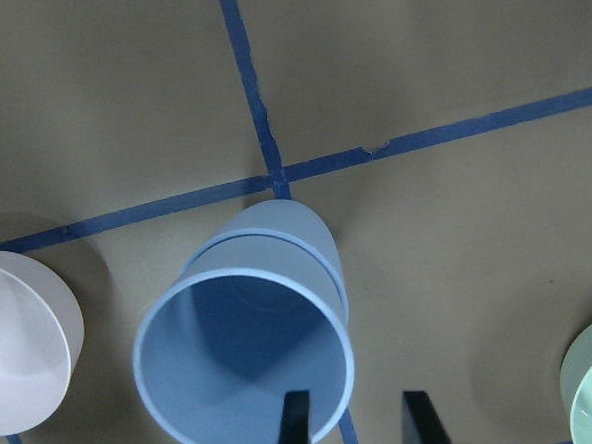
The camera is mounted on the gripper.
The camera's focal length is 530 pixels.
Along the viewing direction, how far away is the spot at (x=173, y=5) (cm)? about 29.9 centimeters
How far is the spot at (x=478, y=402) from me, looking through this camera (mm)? about 356 millimeters
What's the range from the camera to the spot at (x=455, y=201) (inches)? about 12.6 inches
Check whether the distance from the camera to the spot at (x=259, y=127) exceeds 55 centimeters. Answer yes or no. no
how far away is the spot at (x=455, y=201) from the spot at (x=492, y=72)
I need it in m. about 0.076 meters
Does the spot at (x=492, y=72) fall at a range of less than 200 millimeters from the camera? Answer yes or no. no
